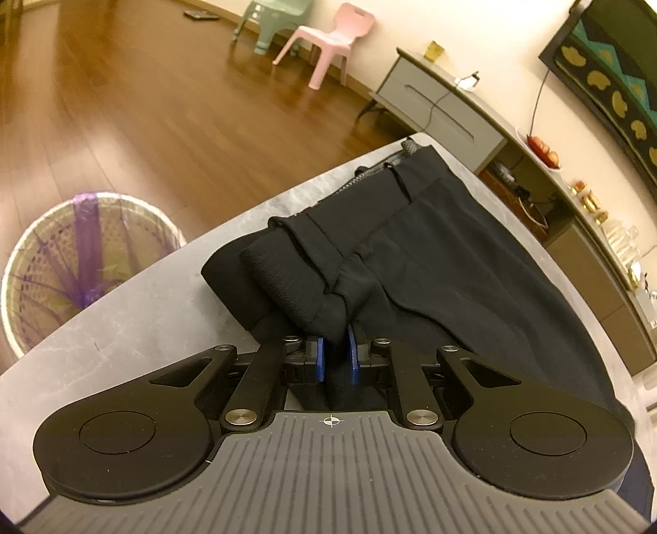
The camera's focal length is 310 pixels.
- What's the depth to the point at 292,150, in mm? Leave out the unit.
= 1126
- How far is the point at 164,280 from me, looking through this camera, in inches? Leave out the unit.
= 6.0
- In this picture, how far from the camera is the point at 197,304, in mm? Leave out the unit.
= 155
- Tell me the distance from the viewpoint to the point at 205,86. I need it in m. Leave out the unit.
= 1.173
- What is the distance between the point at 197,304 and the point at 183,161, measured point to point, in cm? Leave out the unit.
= 88.9
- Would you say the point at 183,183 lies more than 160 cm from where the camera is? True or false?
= False.
